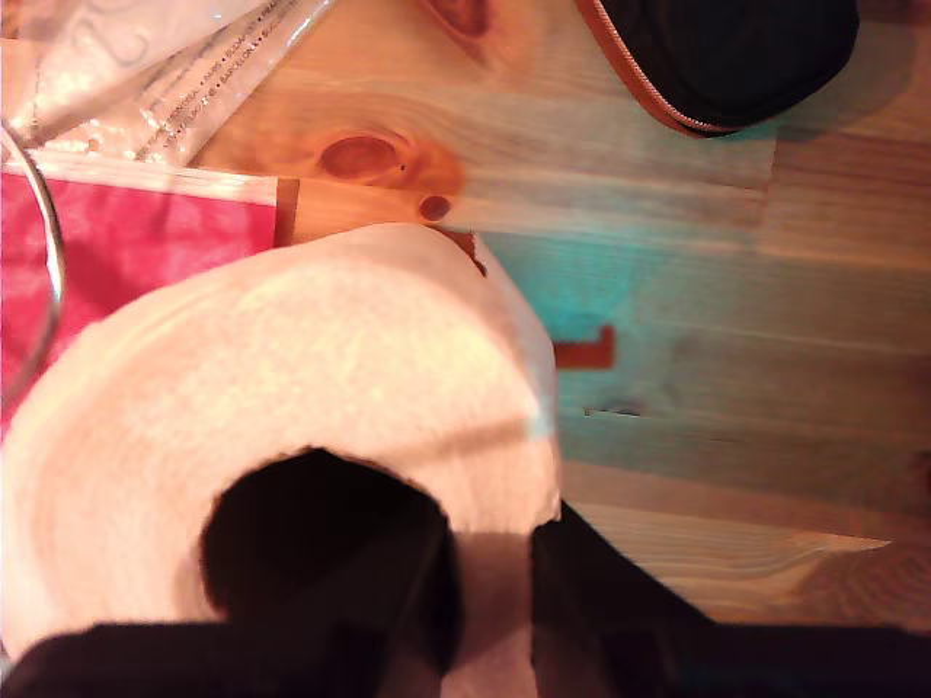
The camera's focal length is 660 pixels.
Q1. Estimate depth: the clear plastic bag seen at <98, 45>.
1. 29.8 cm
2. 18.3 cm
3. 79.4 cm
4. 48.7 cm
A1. 1

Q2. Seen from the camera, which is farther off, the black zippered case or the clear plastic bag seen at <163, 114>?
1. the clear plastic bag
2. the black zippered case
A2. 1

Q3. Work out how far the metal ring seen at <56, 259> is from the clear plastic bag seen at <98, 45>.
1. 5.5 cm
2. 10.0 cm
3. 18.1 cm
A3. 2

